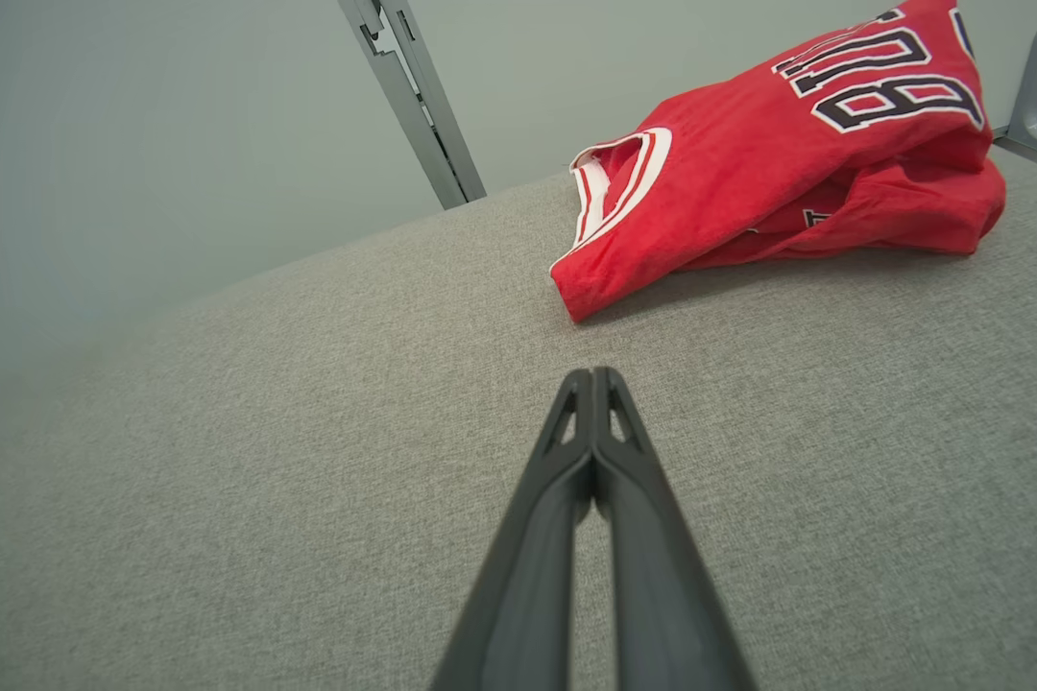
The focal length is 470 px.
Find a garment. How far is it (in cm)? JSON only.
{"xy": [811, 159], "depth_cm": 20.5}
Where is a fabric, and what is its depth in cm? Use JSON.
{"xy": [240, 478], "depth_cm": 22.8}
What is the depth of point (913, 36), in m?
0.208
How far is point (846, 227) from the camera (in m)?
0.216
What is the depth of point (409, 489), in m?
0.200
